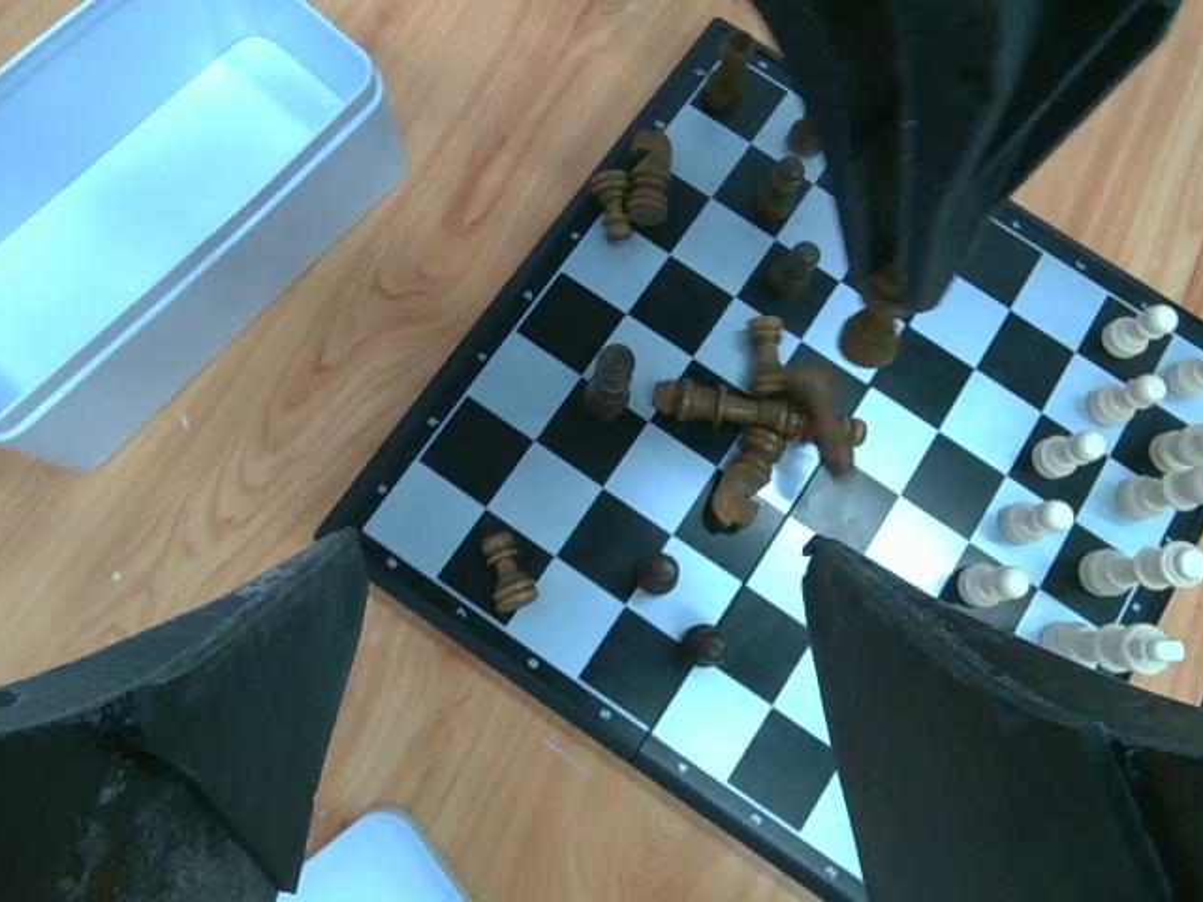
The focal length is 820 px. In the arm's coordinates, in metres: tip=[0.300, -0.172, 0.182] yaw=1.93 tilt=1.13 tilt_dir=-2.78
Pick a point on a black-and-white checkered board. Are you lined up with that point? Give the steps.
Black-and-white checkered board: pixel (497, 461)
Spot straight below the gripper: (582, 606)
Gap right in the picture ≈ -0.033 m
Gap up in the picture ≈ 0.054 m
Picture right, in the arm's axes = (cos(yaw), sin(yaw)) = (cos(1.93), sin(1.93)) = (-0.352, 0.936)
Picture up, in the arm's axes = (-sin(yaw), cos(yaw)) = (-0.936, -0.352)
Move = gap right × picture right + gap up × picture up = -0.033 × (-0.352, 0.936) + 0.054 × (-0.936, -0.352) = (-0.039, -0.050) m
New position = tip + move = (0.300, -0.172) + (-0.039, -0.050) = (0.261, -0.222) m
Distance to move = √((-0.039)² + (-0.050)²) = 0.063 m
Lined up (within 0.02 m)? 0.063 ≥ 0.02, so no
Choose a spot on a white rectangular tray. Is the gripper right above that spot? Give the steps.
White rectangular tray: pixel (64, 245)
Spot straight below the gripper: (582, 606)
Gap right in the picture ≈ -0.216 m
Gap up in the picture ≈ 0.144 m
Picture right, in the arm's axes = (cos(yaw), sin(yaw)) = (cos(1.93), sin(1.93)) = (-0.352, 0.936)
Picture up, in the arm's axes = (-sin(yaw), cos(yaw)) = (-0.936, -0.352)
Move = gap right × picture right + gap up × picture up = -0.216 × (-0.352, 0.936) + 0.144 × (-0.936, -0.352) = (-0.059, -0.253) m
New position = tip + move = (0.300, -0.172) + (-0.059, -0.253) = (0.241, -0.425) m
Distance to move = √((-0.059)² + (-0.253)²) = 0.260 m
Lined up (within 0.02 m)? 0.260 ≥ 0.02, so no
